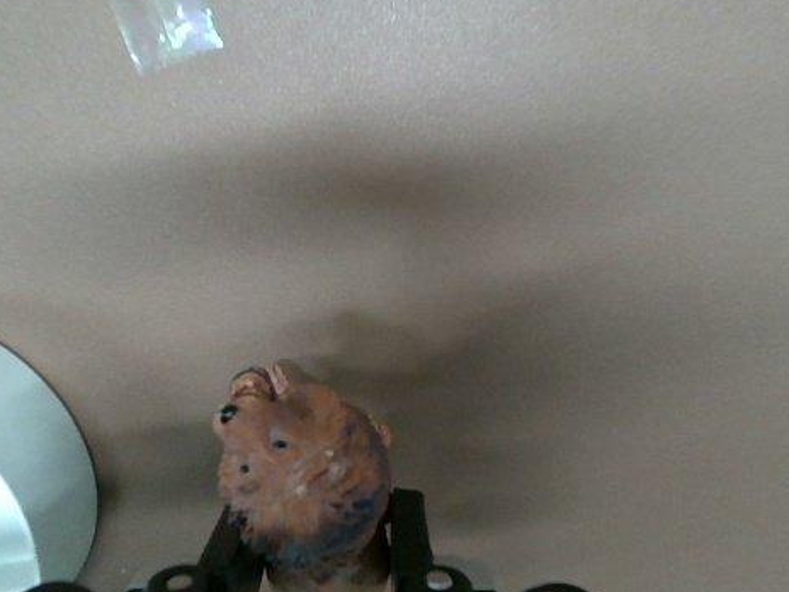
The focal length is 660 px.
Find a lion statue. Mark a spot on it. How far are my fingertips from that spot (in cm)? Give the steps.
Where the fingertips would meet: pixel (324, 530), depth ≈ 16.4 cm
Lion statue: pixel (305, 506), depth ≈ 12.4 cm
Forward = object depth - fingertip depth = 12.4 - 16.4 = -4.0 cm
Right of the fingertips ≈ -0.1 cm
Down from the fingertips ≈ -2.0 cm
Straight-line distance = sqrt(forward^2 + right^2 + down^2) = sqrt((-4.0)^2 + (-0.1)^2 + (-2.0)^2) = 4.5 cm
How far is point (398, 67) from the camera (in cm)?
16.7
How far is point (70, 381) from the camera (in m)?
0.192
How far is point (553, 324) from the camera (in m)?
0.185
